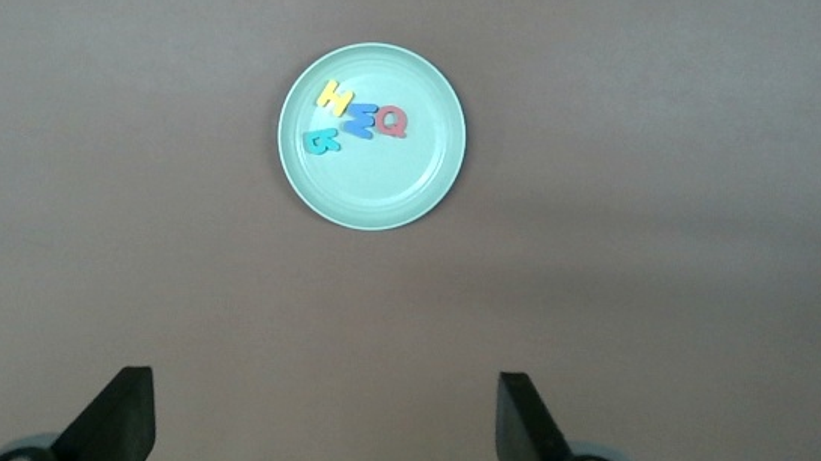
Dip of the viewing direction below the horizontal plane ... 77 deg
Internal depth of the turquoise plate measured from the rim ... 1.8 cm
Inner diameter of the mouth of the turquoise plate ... 18.8 cm
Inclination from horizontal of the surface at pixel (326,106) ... 6 deg
